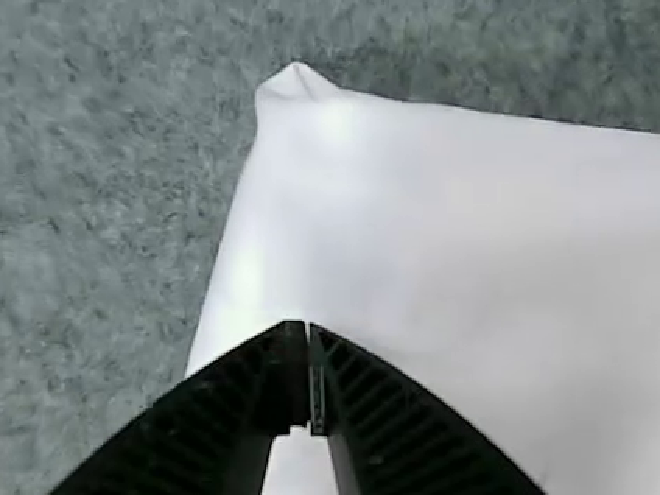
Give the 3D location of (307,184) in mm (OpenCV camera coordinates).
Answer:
(-5, -14, 157)

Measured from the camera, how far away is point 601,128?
0.164 m

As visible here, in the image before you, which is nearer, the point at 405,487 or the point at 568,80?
the point at 405,487

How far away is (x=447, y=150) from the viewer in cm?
15.9

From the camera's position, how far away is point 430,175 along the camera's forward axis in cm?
15.9

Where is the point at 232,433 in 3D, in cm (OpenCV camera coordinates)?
(-1.4, 2.7, 10.2)

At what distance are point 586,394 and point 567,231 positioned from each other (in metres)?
0.039

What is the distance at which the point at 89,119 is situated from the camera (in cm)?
15.7

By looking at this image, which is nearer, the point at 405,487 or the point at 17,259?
the point at 405,487

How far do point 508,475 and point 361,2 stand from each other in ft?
0.349

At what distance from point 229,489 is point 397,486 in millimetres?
22

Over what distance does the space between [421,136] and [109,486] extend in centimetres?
9.9

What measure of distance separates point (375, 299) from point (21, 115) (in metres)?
0.088

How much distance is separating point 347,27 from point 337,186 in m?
0.036

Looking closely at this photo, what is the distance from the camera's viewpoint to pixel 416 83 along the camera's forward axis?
16.1 cm

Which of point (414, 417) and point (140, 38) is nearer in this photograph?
point (414, 417)

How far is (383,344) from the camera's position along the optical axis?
16.4cm

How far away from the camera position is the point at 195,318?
0.169 metres

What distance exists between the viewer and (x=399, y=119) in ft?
0.515

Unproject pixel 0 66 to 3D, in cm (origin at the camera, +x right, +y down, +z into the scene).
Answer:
(-7.1, -3.9, 15.2)

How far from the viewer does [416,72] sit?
6.31 inches
